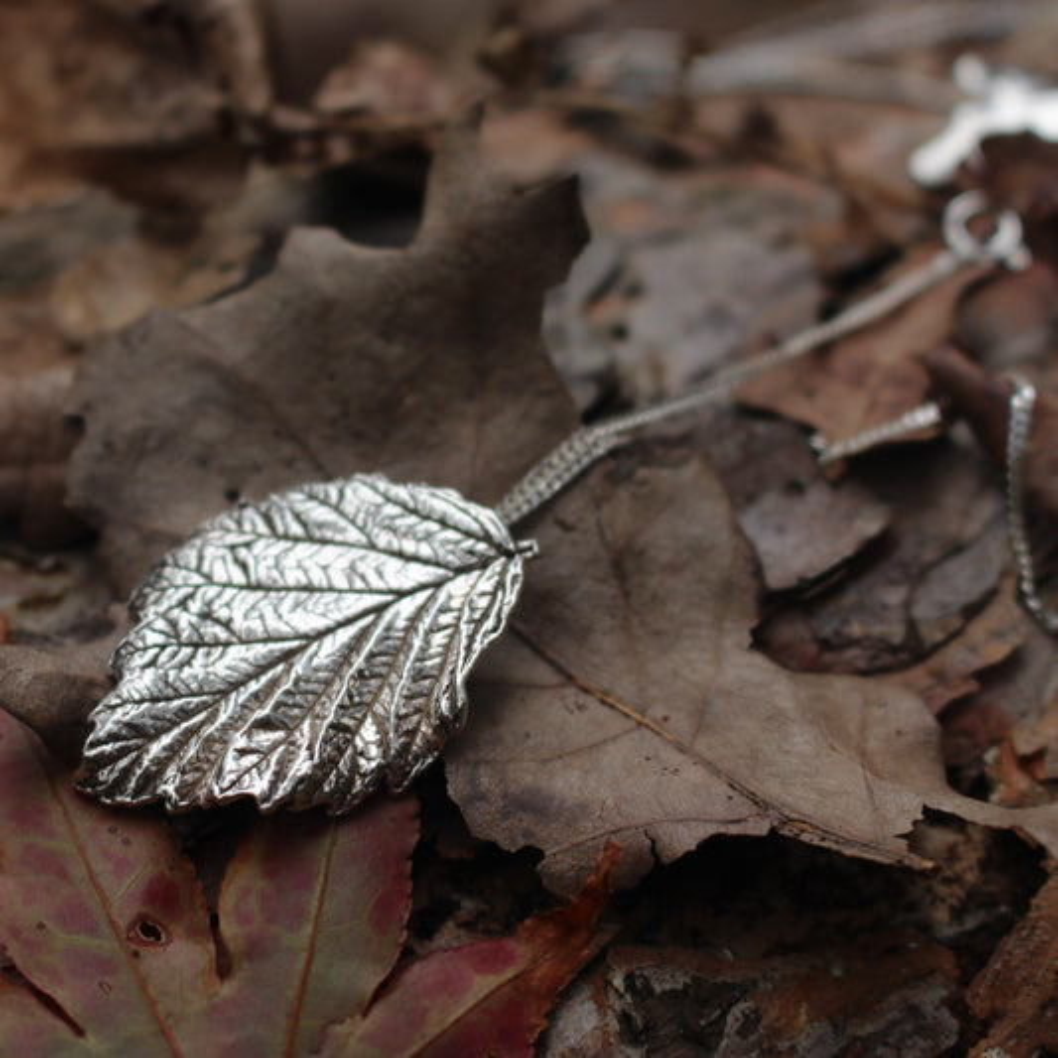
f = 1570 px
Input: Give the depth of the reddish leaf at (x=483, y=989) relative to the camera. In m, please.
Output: Roughly 0.119 m
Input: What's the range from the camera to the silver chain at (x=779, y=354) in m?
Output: Roughly 0.168 m
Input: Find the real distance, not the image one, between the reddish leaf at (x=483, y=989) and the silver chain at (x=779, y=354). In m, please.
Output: Roughly 0.079 m
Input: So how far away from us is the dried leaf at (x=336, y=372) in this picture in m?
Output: Roughly 0.149 m
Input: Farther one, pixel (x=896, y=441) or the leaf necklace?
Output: Pixel (x=896, y=441)
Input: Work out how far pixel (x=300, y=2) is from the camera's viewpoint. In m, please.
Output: Roughly 0.224 m
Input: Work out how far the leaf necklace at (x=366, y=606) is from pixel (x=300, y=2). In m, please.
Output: Roughly 0.123 m
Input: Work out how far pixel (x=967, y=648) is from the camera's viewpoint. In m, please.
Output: Roughly 0.143 m
